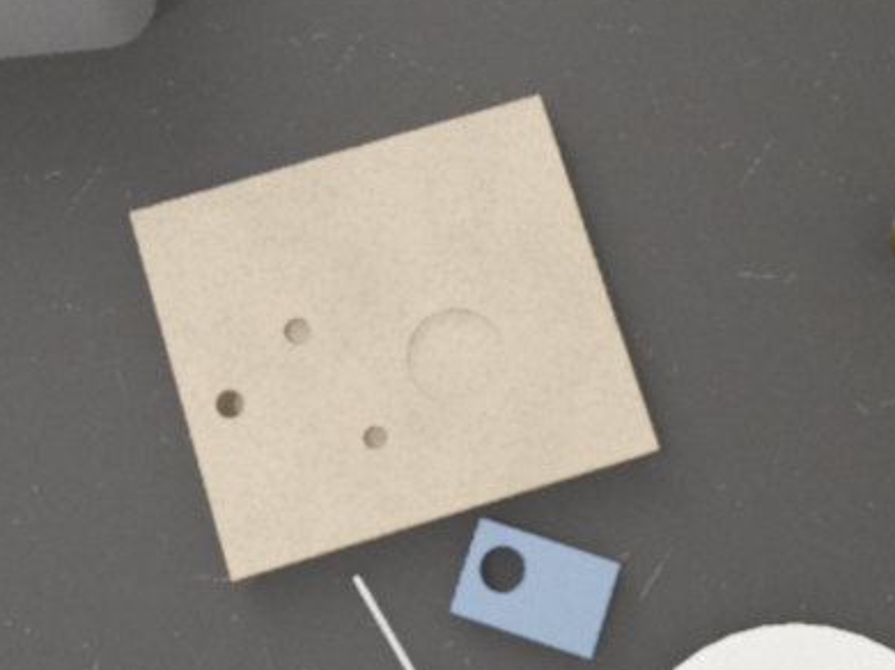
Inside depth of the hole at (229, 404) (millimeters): 17
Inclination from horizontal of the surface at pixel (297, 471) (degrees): 0
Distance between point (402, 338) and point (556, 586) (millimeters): 139
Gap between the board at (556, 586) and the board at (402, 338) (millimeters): 6
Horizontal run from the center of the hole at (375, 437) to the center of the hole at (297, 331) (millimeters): 64
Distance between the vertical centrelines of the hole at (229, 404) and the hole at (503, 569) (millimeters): 152
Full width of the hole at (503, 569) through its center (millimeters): 23
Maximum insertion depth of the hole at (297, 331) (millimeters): 6
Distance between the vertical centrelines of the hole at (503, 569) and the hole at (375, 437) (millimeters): 87
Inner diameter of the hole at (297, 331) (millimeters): 13
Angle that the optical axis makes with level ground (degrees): 77
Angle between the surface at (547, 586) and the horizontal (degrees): 0
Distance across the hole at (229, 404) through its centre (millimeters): 14
